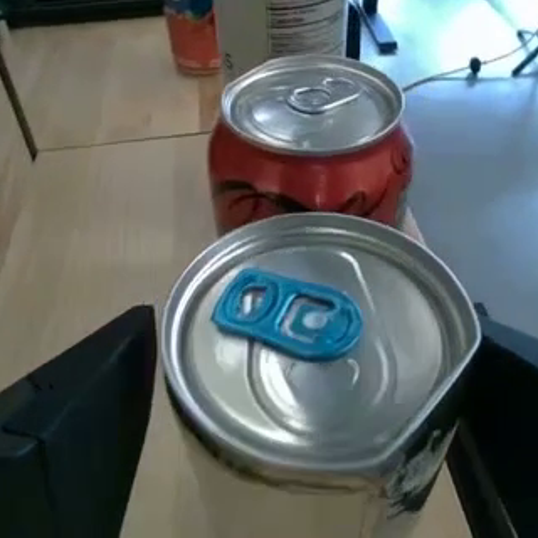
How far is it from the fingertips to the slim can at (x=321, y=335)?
1.8 cm
